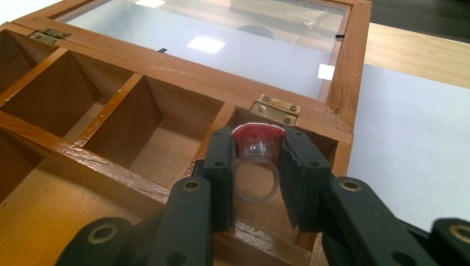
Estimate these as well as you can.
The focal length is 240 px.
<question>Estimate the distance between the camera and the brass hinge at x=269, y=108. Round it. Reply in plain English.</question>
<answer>The estimated depth of the brass hinge at x=269, y=108 from the camera is 0.14m.</answer>
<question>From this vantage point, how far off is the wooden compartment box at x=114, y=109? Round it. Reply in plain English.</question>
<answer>From the viewpoint of this photo, the wooden compartment box at x=114, y=109 is 0.14m away.</answer>
